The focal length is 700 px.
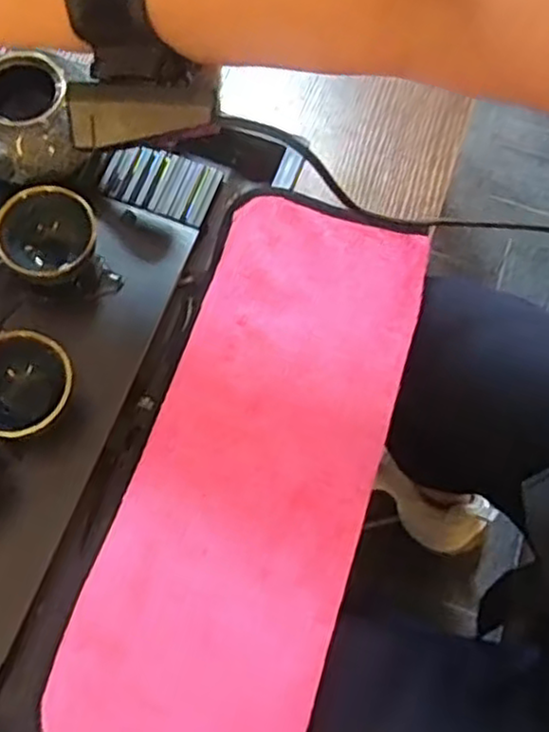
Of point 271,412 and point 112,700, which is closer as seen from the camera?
point 112,700

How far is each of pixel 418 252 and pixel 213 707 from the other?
0.306 meters

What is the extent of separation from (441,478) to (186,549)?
0.978 feet

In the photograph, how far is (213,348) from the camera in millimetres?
444

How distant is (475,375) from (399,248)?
0.140 m

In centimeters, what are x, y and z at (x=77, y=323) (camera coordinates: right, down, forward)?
(-13.5, -2.9, 47.1)

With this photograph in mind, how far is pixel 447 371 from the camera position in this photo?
0.570 m

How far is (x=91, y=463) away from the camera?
1.491ft

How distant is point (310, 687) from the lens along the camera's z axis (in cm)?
39.1

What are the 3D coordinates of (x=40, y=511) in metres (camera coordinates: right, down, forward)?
(-0.146, 0.090, 0.436)

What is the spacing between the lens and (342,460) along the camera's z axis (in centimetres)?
43.5

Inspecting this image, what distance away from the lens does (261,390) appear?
443 millimetres

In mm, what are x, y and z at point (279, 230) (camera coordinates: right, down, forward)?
(3, -92, 474)

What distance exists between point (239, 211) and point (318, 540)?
225mm

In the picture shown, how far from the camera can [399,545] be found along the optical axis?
0.946 m

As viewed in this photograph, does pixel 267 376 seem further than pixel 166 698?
Yes

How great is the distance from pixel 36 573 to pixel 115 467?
7.7cm

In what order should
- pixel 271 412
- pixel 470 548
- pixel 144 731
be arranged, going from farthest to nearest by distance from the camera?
1. pixel 470 548
2. pixel 271 412
3. pixel 144 731

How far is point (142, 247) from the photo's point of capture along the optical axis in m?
0.482

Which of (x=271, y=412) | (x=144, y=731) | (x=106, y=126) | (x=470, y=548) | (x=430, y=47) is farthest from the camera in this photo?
(x=470, y=548)

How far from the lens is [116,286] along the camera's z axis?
47.5 centimetres

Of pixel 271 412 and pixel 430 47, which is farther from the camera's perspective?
pixel 271 412

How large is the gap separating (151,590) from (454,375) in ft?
0.989
